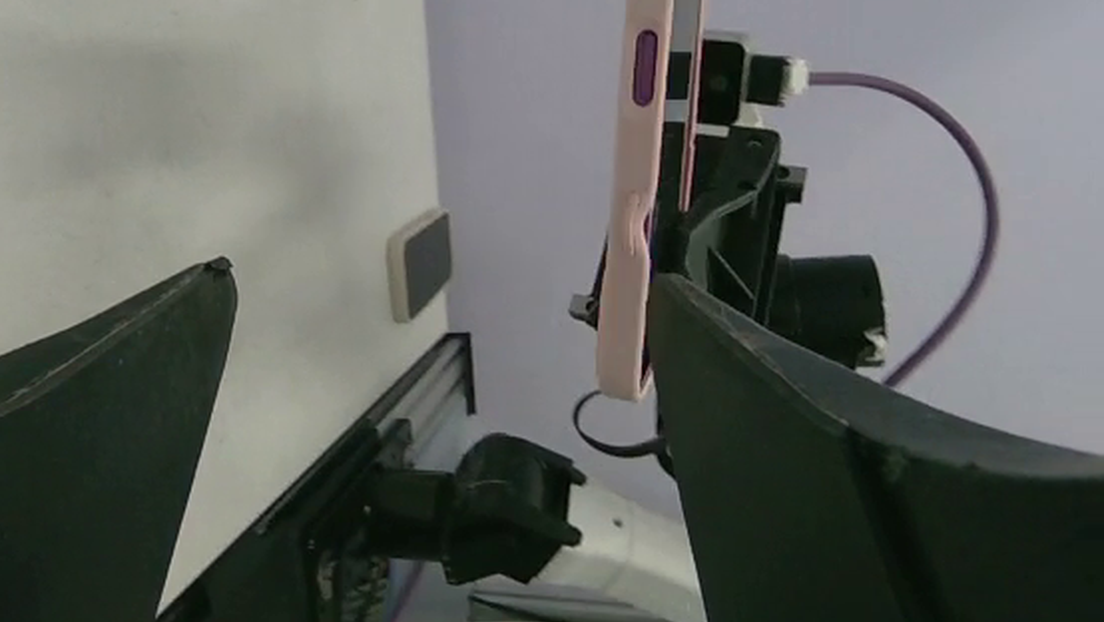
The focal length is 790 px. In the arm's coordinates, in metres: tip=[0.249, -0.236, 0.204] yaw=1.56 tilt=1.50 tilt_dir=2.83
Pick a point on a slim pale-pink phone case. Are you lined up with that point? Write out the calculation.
Slim pale-pink phone case: pixel (630, 208)
Spot straight below the gripper: left of the image
Gap right in the image ≈ 0.059 m
Gap up in the image ≈ 0.035 m
Image right, in the arm's axes = (cos(yaw), sin(yaw)) = (cos(1.56), sin(1.56)) = (0.011, 1.000)
Image up, in the arm's axes = (-sin(yaw), cos(yaw)) = (-1.000, 0.011)
Move = gap right × image right + gap up × image up = 0.059 × (0.011, 1.000) + 0.035 × (-1.000, 0.011) = (-0.034, 0.059) m
Target = tip + move = (0.249, -0.236) + (-0.034, 0.059) = (0.215, -0.177) m
Distance to move = √((-0.034)² + 0.059²) = 0.068 m
Lined up (within 0.02 m)? 0.068 ≥ 0.02, so no
